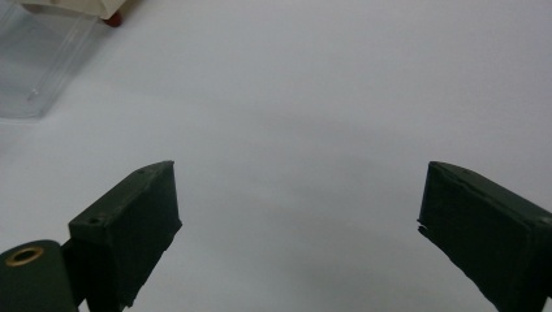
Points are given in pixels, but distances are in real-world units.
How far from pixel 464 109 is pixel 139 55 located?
0.833ft

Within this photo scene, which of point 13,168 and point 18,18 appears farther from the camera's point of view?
point 18,18

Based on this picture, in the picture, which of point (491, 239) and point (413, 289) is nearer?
point (491, 239)

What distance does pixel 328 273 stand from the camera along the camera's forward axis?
5.55 inches

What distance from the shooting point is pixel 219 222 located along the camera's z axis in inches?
6.26

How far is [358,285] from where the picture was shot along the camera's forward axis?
137mm

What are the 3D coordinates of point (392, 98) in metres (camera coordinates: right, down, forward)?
(0.082, -0.040, 0.197)

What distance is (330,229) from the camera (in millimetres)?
152

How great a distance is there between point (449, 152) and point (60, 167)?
250 mm

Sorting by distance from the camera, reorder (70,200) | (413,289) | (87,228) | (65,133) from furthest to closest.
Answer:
(65,133)
(70,200)
(413,289)
(87,228)

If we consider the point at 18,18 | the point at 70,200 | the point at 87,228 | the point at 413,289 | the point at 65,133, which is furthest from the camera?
the point at 18,18

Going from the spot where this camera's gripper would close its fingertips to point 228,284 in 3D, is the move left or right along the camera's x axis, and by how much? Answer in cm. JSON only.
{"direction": "left", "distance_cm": 3.2}

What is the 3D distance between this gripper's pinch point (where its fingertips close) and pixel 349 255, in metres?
0.062

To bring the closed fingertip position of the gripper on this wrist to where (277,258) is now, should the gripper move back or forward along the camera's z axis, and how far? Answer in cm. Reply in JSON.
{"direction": "forward", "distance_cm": 3.5}

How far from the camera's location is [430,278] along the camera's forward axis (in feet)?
0.446

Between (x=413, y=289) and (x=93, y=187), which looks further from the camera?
(x=93, y=187)

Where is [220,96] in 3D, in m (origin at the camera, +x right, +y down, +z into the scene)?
(-0.041, -0.044, 0.210)

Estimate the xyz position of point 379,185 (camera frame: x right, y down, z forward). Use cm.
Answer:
(6.0, 1.7, 16.4)

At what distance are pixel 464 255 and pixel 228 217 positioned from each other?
115mm

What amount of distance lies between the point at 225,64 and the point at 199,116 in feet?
0.179

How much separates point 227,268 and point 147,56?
0.190 meters

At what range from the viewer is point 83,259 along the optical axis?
63 millimetres

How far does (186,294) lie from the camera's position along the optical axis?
5.55 inches

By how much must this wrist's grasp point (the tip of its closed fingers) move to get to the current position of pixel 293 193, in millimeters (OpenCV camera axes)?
(2, 15, 53)

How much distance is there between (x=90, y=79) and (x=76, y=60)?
3.3 cm

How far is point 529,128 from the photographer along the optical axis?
0.175m

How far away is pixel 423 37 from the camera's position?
22.7 centimetres
